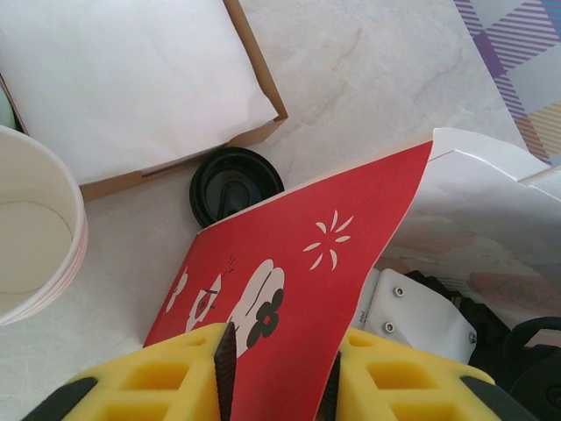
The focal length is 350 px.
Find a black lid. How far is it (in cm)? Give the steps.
Pixel: (234, 179)
Edges: (189, 199), (268, 162)
Size in the image = √((268 - 189)² + (199 - 162)²) = 87 px
Actual size ≈ 8.6 cm
Depth = focal length × actual size / size in the image = 350 × 8.6 / 87 = 34.6 cm
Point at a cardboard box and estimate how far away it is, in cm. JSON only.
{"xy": [94, 190], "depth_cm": 27.2}
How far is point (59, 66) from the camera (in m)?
0.266
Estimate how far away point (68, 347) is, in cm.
26.8
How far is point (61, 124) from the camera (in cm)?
25.8
